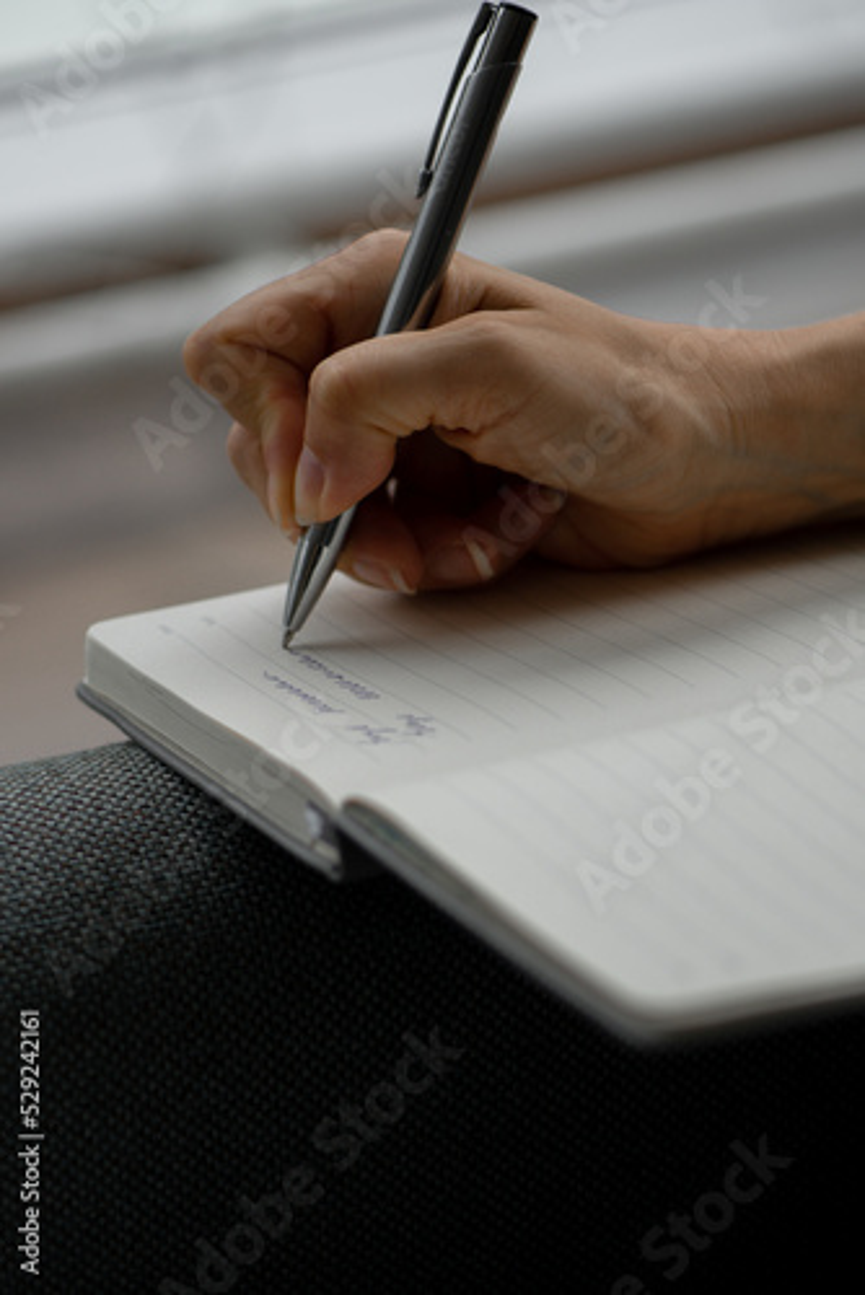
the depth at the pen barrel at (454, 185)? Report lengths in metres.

0.468 m.

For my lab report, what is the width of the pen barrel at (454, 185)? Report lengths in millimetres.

The pen barrel at (454, 185): about 8 mm.

